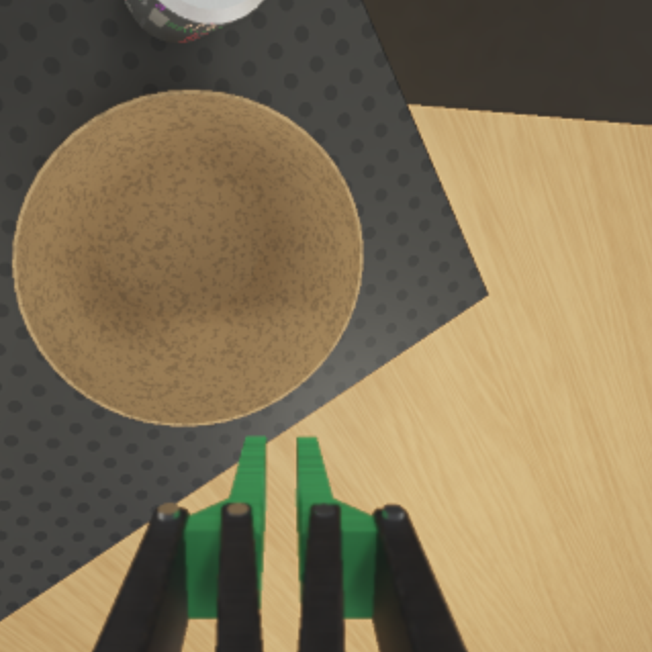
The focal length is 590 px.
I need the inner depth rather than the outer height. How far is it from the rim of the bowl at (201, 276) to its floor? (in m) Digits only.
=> 0.081
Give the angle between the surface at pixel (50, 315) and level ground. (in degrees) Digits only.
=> 76
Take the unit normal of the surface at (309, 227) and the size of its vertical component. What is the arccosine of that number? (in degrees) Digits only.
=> 64
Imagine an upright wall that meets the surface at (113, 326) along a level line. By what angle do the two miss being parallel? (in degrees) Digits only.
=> 31
